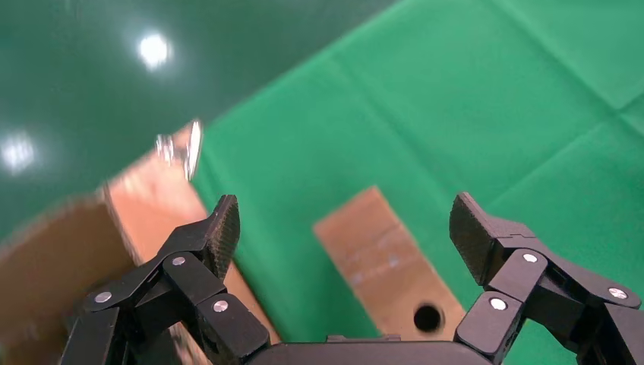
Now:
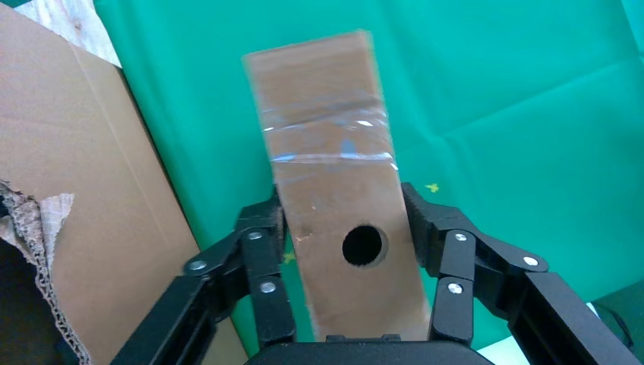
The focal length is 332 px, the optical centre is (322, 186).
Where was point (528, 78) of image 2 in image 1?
[530, 152]
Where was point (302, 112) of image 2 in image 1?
[369, 235]
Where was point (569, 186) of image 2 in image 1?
[609, 232]
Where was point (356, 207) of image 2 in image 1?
[420, 290]
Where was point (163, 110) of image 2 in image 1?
[248, 248]
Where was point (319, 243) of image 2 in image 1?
[402, 321]
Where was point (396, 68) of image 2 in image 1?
[419, 173]
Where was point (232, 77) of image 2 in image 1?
[295, 211]
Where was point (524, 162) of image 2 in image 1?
[556, 220]
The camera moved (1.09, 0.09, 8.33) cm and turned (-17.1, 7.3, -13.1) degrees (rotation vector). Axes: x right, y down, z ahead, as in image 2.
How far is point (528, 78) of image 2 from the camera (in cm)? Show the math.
In image 1: (530, 152)
Lens distortion: small
Corrected for the turn = (530, 152) rotated by (17.1, -7.3, 13.1) degrees = (498, 97)
Disparity in x = 498 - 528 = -30 px
Pixels from centre = 498 - 322 = 176 px
Depth = (focal length * move right - pixels from centre * move ahead) / disparity = (332 * 1.09 - 176 * 8.33) / (-30) = (361.88 - 1466.08) / (-30) = -1104.2 / (-30) = 36.8 cm
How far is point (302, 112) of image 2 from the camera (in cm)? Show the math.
In image 1: (369, 235)
Lens distortion: small
Corrected for the turn = (369, 235) rotated by (17.1, -7.3, 13.1) degrees = (326, 140)
Disparity in y = 140 - 112 = 28 px
Pixels from centre = 140 - 186 = -46 px
Depth = (focal length * move down - pixels from centre * move ahead) / disparity = (332 * 0.09 - (-46) * 8.33) / 28 = (29.88 - (-383.18)) / 28 = 413.06 / 28 = 14.8 cm
